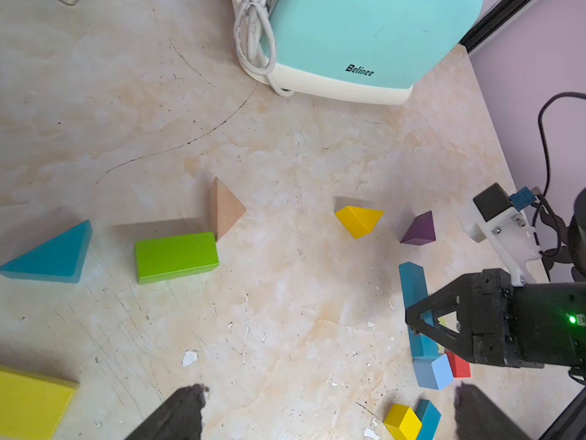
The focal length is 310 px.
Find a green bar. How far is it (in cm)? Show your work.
Pixel: (175, 256)
Endpoints: (173, 236), (179, 277)
Apparent size = sqrt((179 - 173)**2 + (277 - 236)**2) = 41 px
Actual size ~ 3.1 cm
Distance = focal length * actual size / apparent size = 310 * 3.1 / 41 = 23.4 cm
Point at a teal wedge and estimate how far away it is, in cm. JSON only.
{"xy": [53, 256], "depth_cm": 20.9}
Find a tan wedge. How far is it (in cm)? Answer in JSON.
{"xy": [227, 207], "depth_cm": 28.3}
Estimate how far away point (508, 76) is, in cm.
70.2
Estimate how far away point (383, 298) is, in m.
0.389
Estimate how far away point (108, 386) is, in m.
0.229
